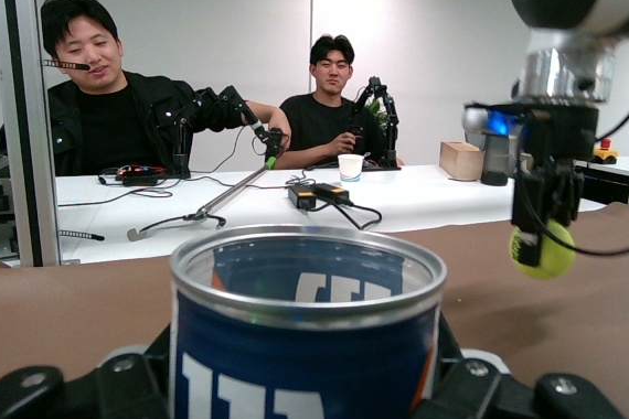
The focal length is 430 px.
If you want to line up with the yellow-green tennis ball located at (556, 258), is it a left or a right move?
right
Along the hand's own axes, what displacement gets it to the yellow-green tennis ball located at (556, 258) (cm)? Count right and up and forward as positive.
(21.1, -3.7, 23.1)
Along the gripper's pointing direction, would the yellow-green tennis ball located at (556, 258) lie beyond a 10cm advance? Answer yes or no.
Yes
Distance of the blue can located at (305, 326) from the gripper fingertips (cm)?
7.6
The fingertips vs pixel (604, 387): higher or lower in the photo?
Higher
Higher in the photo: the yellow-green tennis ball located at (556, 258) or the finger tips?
The yellow-green tennis ball located at (556, 258)
